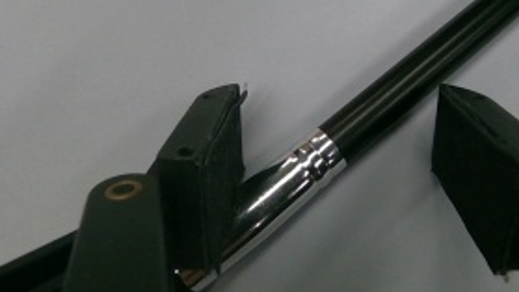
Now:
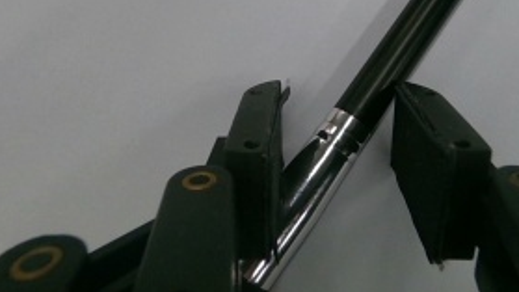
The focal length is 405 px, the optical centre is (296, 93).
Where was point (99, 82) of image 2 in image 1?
[120, 155]
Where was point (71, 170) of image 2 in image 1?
hidden
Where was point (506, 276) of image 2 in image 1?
on the gripper
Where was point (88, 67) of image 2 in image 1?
[109, 139]
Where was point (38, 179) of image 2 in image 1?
hidden
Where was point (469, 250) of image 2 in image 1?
on the gripper
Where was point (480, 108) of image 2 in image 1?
out of view
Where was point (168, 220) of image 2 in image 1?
on the gripper
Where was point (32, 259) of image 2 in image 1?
on the gripper
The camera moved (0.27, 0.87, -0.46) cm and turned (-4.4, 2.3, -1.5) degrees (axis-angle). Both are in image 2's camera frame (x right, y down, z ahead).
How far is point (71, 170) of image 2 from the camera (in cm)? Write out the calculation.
In image 1: hidden, so can't triangulate
Depth by eye ~ 10.6 cm
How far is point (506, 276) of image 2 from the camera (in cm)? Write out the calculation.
In image 1: it moves with the camera, so can't triangulate
Depth by eye ~ 6.1 cm
